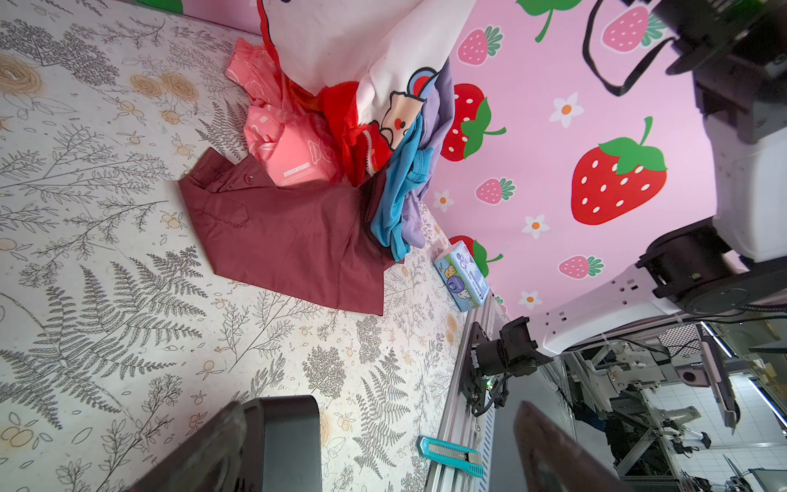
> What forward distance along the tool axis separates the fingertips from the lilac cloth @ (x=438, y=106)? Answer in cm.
38.8 centimetres
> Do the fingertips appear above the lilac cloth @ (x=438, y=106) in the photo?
no
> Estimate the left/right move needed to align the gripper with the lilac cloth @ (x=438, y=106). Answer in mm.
83 millimetres to the right
